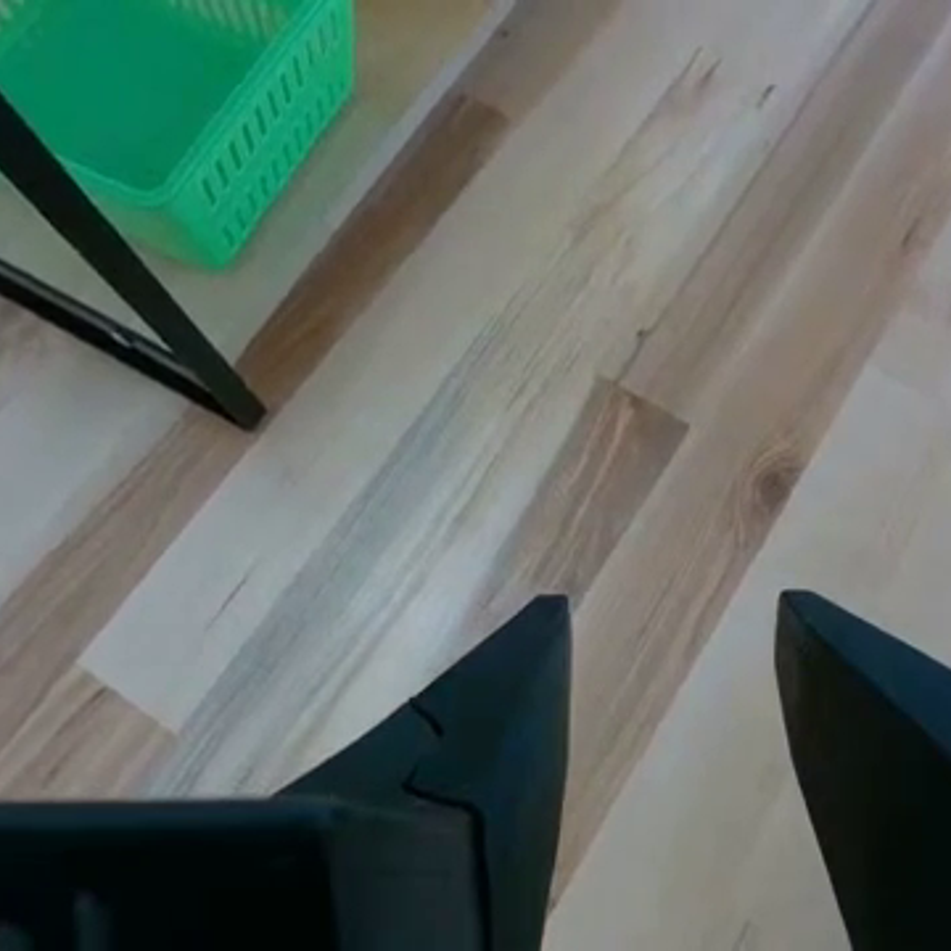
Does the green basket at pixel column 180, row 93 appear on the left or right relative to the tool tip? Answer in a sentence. From the hand's current position, the green basket at pixel column 180, row 93 is to the left.
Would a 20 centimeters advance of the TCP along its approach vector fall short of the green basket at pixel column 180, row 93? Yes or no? Yes
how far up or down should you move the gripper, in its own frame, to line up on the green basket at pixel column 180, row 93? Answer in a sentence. The up/down move of the end effector in its own frame that lines it up with the green basket at pixel column 180, row 93 is 8.5 centimeters up.
